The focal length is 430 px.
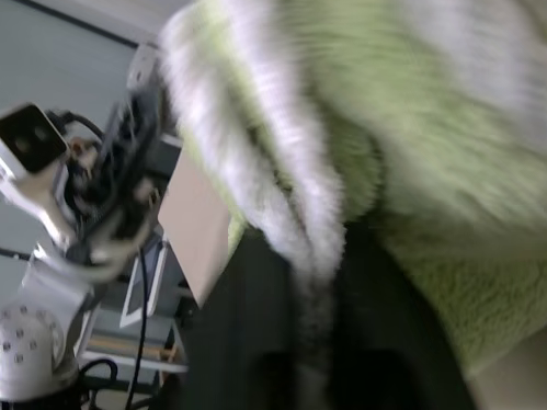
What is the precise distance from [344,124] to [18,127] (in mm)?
252

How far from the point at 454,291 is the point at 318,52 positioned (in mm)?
52

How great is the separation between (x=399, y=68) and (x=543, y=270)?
0.167 feet

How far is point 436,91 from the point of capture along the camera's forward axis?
65 mm

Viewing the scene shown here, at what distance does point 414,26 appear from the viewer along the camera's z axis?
2.55 inches

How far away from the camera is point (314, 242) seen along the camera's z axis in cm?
6.5

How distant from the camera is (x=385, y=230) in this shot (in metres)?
0.076

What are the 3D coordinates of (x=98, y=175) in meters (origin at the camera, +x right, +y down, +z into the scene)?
(-0.104, -0.017, 0.252)

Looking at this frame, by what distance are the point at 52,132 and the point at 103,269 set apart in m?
0.099

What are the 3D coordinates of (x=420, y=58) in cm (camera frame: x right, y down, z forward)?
(2.2, -2.2, 6.5)

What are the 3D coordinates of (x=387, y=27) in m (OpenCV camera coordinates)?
(0.018, -0.027, 0.066)

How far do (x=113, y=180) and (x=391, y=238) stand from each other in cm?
21.1

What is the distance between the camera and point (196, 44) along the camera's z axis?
0.073m

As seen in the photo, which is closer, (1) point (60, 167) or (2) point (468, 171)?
(2) point (468, 171)

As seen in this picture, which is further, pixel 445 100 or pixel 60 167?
pixel 60 167

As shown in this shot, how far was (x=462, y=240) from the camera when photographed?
0.076 metres

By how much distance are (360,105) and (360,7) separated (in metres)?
0.016

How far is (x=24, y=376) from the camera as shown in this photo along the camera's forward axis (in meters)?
0.293

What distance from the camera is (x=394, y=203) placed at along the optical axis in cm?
7.4

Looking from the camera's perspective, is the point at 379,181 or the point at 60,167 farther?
the point at 60,167

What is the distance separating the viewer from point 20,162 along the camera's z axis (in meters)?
0.252
